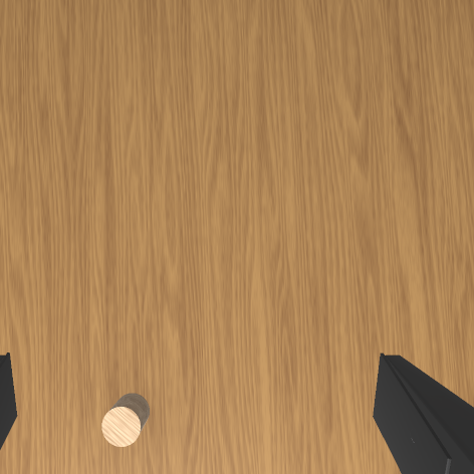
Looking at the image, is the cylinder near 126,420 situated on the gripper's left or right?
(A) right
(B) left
(B)
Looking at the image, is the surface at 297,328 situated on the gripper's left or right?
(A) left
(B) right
(B)
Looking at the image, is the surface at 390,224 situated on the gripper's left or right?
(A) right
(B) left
(A)
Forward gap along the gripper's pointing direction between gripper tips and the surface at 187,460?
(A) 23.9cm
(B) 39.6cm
(A)
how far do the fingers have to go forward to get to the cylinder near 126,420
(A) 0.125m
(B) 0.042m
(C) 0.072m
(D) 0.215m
(D)
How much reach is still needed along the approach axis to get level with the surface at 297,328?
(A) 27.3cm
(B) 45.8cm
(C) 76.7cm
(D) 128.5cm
(A)
